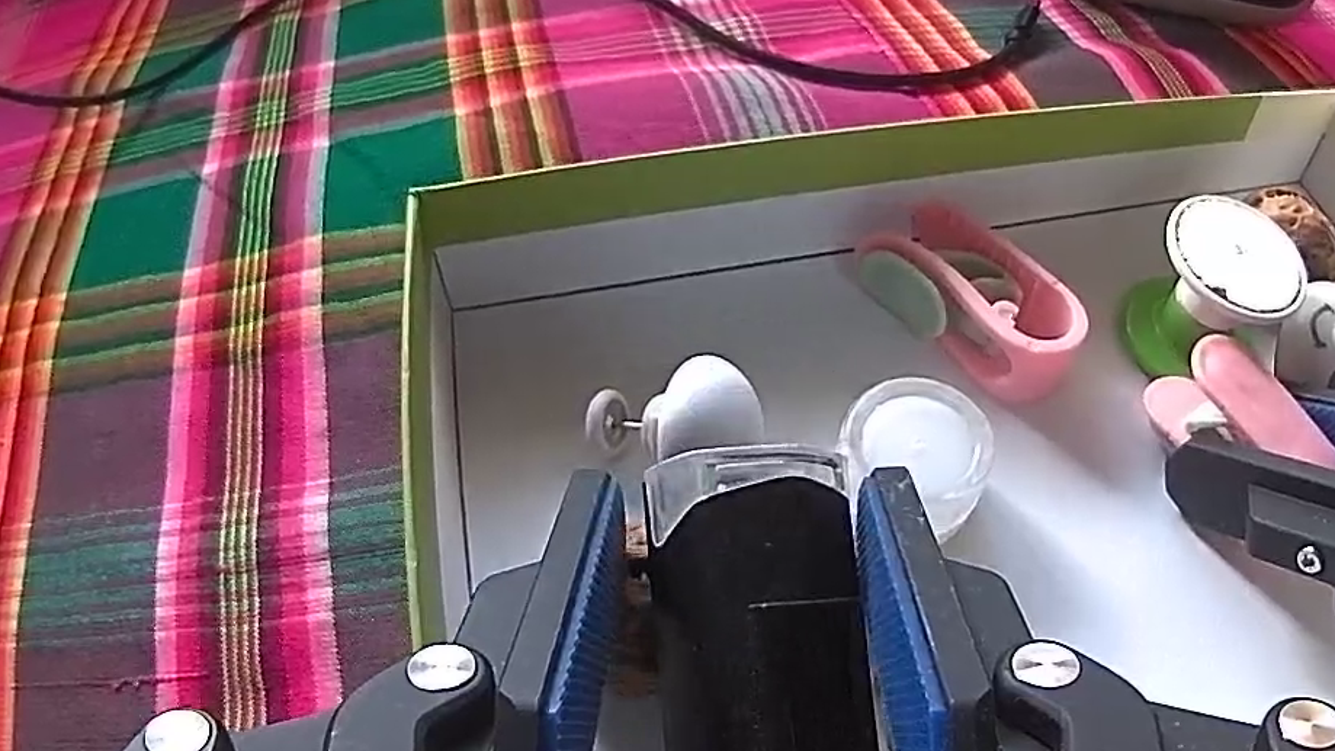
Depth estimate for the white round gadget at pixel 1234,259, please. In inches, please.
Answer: About 6.4 inches.
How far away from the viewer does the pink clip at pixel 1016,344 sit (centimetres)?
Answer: It's roughly 16.3 centimetres from the lens.
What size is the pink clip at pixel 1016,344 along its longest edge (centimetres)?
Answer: Around 4.4 centimetres, longest side.
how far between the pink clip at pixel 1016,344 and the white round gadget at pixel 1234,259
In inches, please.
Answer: Somewhere around 2.0 inches.
